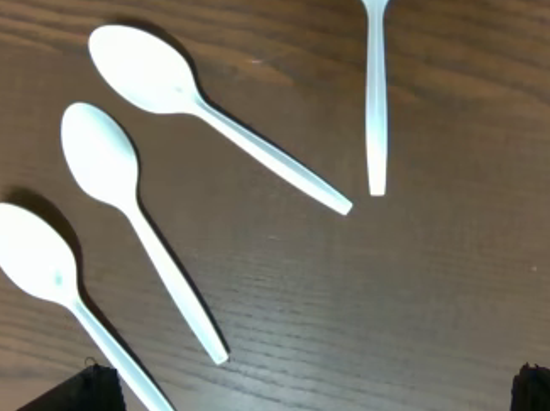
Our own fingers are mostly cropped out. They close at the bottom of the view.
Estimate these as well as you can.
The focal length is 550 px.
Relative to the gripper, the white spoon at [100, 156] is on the left.
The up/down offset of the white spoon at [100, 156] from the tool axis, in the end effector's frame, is 40 millimetres down.
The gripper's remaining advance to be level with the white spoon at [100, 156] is 217 millimetres.
